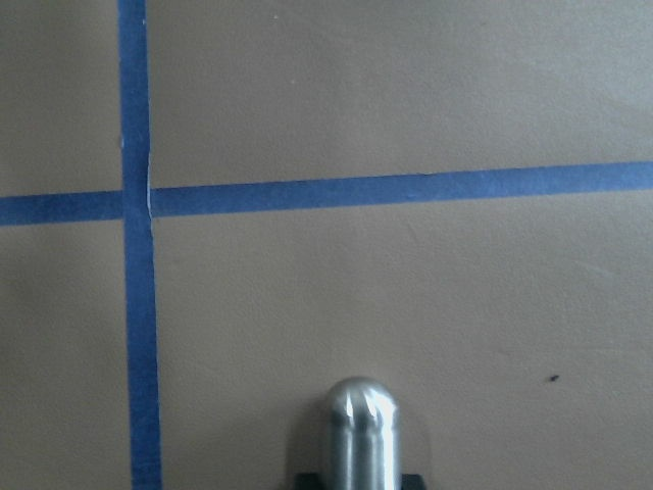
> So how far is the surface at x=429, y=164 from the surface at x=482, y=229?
About 3.1 cm.
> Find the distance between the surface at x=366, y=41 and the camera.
About 17.8 cm.
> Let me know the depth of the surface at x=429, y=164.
About 17.5 cm.
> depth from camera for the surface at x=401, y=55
About 17.9 cm.
